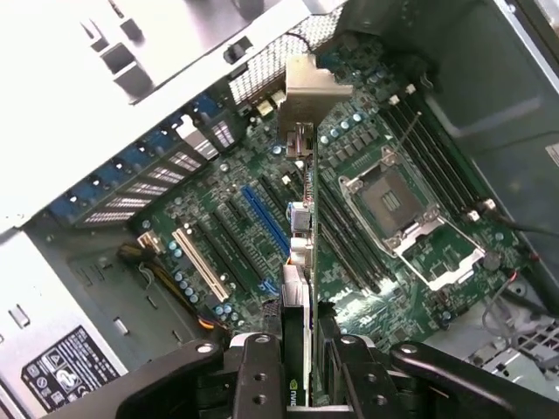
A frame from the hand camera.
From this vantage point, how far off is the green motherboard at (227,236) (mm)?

352

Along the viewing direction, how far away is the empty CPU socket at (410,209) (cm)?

36.1

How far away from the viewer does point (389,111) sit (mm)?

359

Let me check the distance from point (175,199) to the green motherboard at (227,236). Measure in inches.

2.7

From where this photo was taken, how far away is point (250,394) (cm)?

7.6

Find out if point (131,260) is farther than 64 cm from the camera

no

